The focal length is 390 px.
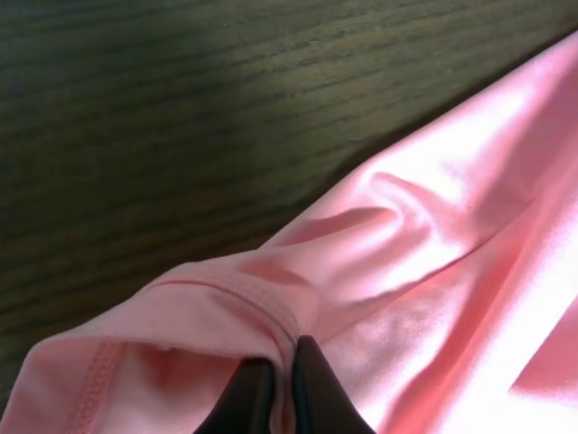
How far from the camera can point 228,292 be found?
103 millimetres

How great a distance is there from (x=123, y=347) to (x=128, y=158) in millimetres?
52

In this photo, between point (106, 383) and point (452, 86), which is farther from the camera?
point (452, 86)

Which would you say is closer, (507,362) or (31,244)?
(31,244)

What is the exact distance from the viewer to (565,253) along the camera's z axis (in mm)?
130

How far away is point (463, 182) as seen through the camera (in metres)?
0.132

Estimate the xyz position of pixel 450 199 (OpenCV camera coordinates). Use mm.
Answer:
(53, -6, 131)

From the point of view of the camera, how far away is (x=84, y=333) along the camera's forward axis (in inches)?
3.98

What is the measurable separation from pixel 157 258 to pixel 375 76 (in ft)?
0.293

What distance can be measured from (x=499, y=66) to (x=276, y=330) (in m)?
0.121

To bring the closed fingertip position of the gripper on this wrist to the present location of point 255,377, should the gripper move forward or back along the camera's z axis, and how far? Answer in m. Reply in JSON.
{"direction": "back", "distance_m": 0.024}

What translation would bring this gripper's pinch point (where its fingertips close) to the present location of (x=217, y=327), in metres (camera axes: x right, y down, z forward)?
(-0.014, -0.005, 0.006)

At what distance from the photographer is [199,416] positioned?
0.106m

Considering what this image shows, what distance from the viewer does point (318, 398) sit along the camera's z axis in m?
0.061

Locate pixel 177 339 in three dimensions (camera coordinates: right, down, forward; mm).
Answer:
(-29, 32, 102)

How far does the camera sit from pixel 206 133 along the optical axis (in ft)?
0.376

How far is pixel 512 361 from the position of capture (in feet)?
0.416

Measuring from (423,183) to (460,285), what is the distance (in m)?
0.035

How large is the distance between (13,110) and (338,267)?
3.97 inches

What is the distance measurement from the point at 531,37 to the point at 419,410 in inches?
5.35

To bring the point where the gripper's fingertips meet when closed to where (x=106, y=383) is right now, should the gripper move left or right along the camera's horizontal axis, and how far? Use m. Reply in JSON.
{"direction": "left", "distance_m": 0.044}

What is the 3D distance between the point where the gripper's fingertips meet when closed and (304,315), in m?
0.019

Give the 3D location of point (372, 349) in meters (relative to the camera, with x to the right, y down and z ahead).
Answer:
(0.025, 0.040, 0.119)

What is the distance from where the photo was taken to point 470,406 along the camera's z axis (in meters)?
0.123
